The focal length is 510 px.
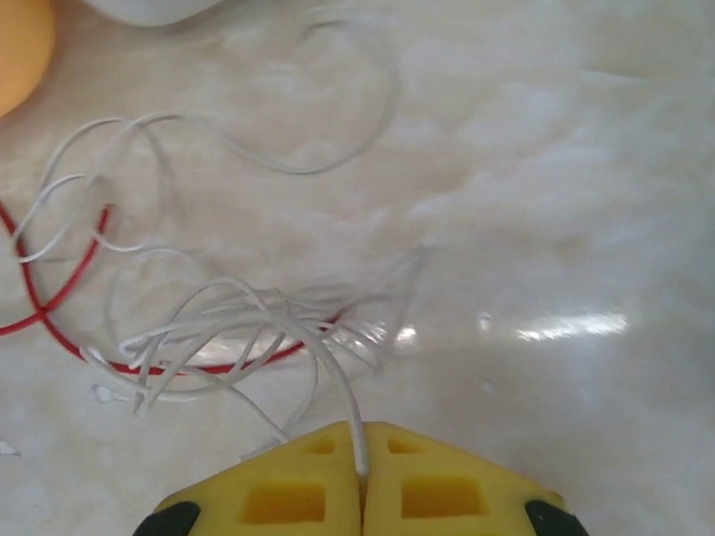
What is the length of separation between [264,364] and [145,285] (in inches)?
2.39

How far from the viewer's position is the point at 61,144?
0.22m

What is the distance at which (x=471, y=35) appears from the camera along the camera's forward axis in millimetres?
198

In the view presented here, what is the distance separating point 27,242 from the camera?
0.22 m

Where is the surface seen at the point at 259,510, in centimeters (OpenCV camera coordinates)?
(-1.4, 3.4, 7.1)

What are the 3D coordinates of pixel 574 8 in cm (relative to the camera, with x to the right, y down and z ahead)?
(8.4, -10.0, 19.2)

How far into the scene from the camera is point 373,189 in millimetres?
198

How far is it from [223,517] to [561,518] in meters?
0.04

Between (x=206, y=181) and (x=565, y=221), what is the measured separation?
0.468 feet

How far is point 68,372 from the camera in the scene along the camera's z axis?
0.21 meters

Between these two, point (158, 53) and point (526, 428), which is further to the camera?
point (158, 53)

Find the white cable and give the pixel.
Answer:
(328,329)

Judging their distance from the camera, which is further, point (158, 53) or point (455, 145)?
point (158, 53)

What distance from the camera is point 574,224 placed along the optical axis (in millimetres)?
186

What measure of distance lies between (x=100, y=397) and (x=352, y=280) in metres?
0.12

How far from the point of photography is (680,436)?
17.4cm

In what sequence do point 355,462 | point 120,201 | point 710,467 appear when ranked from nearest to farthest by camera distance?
point 355,462, point 710,467, point 120,201

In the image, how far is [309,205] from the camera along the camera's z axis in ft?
0.66
